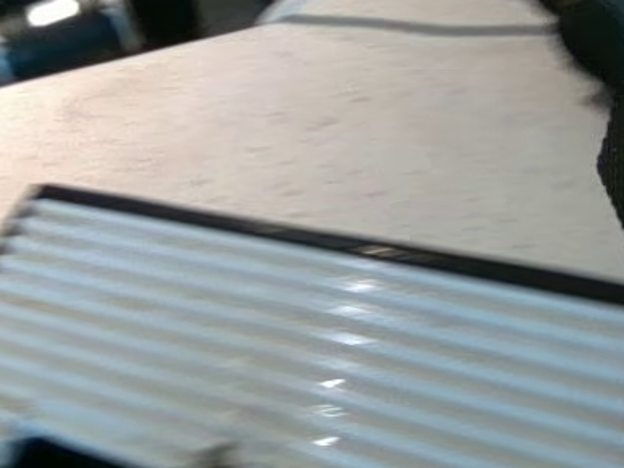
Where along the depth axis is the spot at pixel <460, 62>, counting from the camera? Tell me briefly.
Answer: Roughly 43.7 centimetres.
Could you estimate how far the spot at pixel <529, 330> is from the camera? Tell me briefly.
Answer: Depth: 16.7 centimetres.
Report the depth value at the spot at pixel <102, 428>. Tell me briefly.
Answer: Maybe 17.2 centimetres.
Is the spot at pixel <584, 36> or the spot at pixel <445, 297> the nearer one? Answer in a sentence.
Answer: The spot at pixel <445, 297> is closer.
